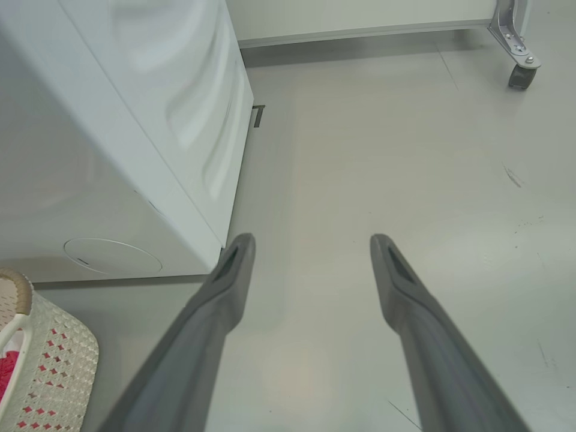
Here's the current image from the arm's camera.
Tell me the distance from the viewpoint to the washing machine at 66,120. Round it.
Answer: 8 in.
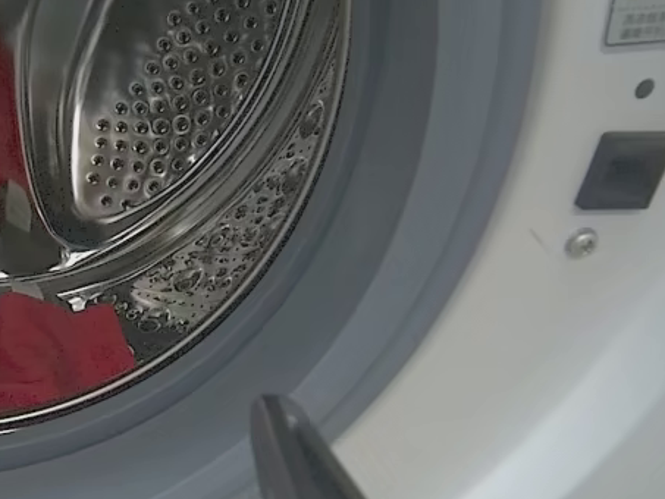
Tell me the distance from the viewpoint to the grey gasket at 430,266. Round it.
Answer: 8 in.
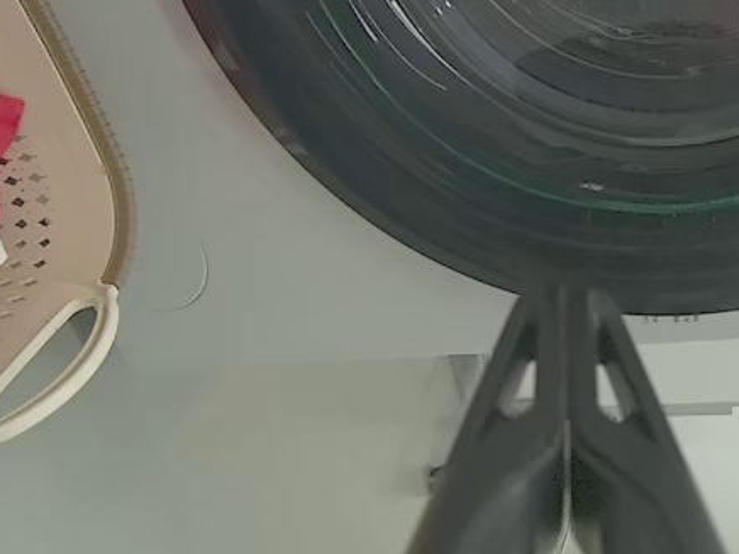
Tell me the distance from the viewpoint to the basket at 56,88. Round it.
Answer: 18 in.
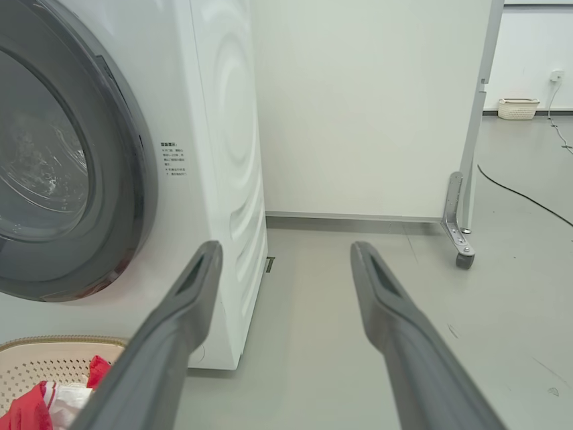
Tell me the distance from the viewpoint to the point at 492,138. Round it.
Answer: 83 in.
